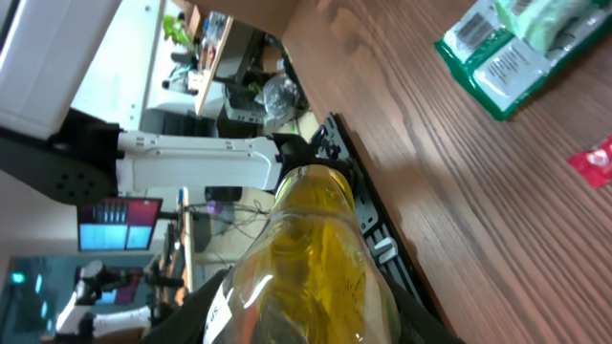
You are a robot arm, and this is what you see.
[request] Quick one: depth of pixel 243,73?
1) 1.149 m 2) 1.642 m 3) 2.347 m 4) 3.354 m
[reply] 3
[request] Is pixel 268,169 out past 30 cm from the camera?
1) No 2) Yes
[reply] 2
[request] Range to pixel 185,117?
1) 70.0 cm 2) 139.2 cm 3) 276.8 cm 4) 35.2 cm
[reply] 3
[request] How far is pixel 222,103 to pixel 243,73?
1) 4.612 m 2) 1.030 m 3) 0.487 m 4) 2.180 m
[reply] 3
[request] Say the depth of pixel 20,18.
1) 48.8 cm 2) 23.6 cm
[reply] 2
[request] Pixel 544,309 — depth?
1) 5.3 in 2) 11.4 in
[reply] 2
